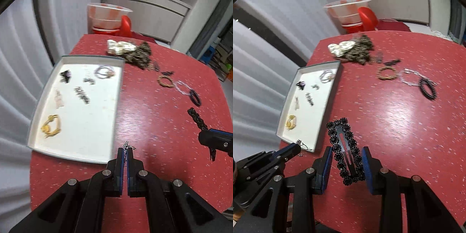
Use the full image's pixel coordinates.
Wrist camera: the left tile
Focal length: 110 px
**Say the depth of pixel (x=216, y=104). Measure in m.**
About 0.328 metres.

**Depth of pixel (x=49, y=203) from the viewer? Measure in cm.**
It's about 4.3 centimetres away.

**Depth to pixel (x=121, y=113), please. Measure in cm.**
I'd estimate 27.3 centimetres.

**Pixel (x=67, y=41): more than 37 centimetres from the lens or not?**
yes

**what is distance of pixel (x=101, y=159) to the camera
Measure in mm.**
Pixel (x=101, y=159) sits about 226 millimetres away.

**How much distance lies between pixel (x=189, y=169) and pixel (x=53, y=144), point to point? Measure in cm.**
35.4 centimetres or so.

